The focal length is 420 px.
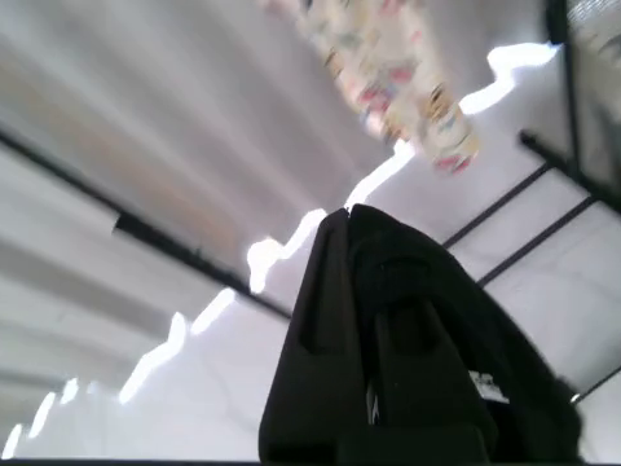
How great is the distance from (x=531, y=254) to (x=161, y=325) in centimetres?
119.2

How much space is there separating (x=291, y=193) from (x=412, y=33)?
92.7 centimetres

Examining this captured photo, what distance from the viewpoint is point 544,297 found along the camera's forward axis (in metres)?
0.959

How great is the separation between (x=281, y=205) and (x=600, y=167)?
2.950 ft

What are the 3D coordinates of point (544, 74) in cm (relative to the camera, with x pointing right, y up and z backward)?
(66.8, 45.3, -119.6)

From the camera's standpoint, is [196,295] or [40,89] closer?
[40,89]

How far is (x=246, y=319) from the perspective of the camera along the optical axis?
1.325 meters

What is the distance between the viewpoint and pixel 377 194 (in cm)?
130.1

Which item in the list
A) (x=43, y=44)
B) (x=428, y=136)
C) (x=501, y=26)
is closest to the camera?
(x=428, y=136)

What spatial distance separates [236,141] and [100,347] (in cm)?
90.6

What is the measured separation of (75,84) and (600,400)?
3.762 ft

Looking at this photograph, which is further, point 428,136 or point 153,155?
point 153,155

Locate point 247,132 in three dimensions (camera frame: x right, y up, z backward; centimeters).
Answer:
(-17.6, 27.9, -118.7)

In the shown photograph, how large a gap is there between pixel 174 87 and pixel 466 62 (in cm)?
80.4

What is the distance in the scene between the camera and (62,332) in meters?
1.443

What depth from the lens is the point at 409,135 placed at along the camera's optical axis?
0.604 metres

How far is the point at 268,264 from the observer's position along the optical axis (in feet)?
4.529

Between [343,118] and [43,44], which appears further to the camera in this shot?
[343,118]

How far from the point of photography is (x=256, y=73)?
106.8cm

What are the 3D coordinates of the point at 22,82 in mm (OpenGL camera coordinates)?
(-594, 311, -871)

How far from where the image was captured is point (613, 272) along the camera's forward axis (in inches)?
36.11

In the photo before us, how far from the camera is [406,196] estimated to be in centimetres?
125.0

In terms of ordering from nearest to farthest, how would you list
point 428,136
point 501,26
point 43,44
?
1. point 428,136
2. point 43,44
3. point 501,26
